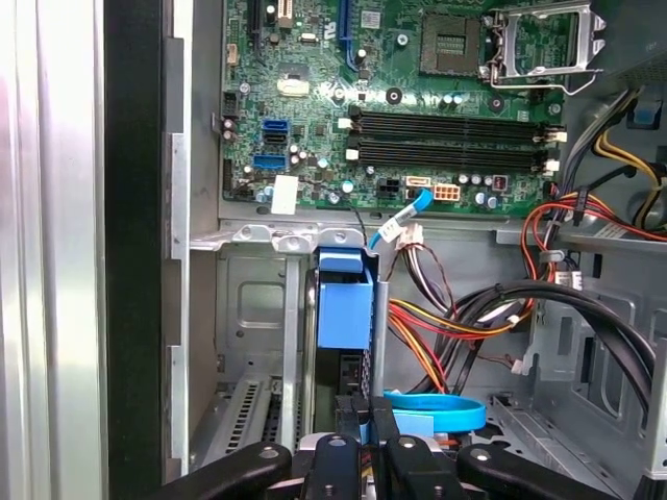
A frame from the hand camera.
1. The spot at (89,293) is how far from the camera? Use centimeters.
Maybe 31.3 cm.
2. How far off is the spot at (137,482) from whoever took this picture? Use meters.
0.148 m or so.
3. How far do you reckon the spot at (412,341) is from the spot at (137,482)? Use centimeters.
Around 16.4 cm.
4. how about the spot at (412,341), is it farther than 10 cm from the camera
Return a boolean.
true
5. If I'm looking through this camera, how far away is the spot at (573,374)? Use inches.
The spot at (573,374) sits about 10.8 in away.
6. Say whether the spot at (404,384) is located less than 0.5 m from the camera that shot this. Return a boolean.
true
